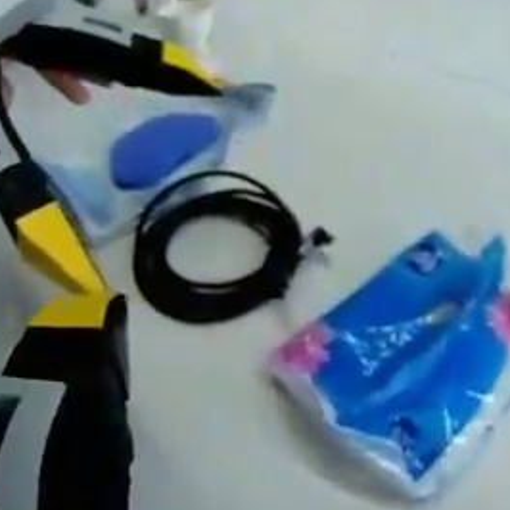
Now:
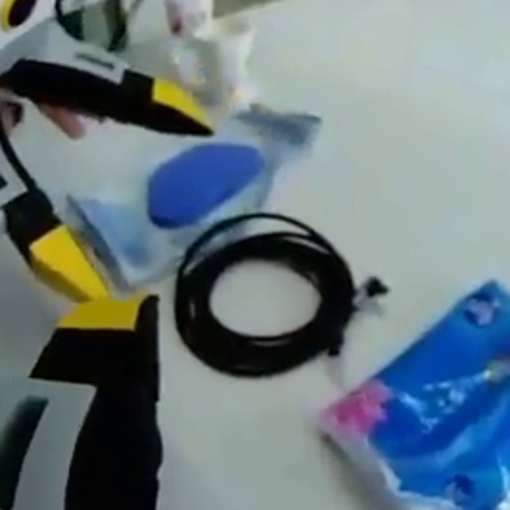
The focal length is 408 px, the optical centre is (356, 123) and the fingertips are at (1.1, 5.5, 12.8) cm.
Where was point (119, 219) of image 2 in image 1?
[84, 182]
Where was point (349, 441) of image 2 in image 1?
[294, 382]
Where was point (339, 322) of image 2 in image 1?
[286, 270]
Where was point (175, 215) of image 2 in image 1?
[136, 178]
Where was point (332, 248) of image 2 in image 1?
[281, 203]
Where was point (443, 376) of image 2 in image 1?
[387, 321]
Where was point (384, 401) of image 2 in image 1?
[327, 343]
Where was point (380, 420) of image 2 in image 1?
[324, 361]
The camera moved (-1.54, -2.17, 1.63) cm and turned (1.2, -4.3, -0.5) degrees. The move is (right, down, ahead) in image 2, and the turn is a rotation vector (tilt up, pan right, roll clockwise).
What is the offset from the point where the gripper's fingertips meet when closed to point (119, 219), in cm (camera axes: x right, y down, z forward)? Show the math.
In image 1: (84, 182)
Lens distortion: too large to triangulate
Depth ≈ 27.1 cm
Right of the camera ≈ -18.4 cm
Down from the camera ≈ 7.4 cm
From the fingertips = (right, down, depth) − fingertips = (-18.4, 7.4, 27.1) − (1.1, 5.5, 12.8) = (-19.5, 1.9, 14.3) cm
Between the fingers? no
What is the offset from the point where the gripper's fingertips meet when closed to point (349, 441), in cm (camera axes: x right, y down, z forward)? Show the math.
In image 1: (294, 382)
Lens distortion: too large to triangulate
Depth ≈ 14.5 cm
Right of the camera ≈ -0.3 cm
Down from the camera ≈ 14.6 cm
From the fingertips = (right, down, depth) − fingertips = (-0.3, 14.6, 14.5) − (1.1, 5.5, 12.8) = (-1.4, 9.1, 1.7) cm
Between the fingers? no
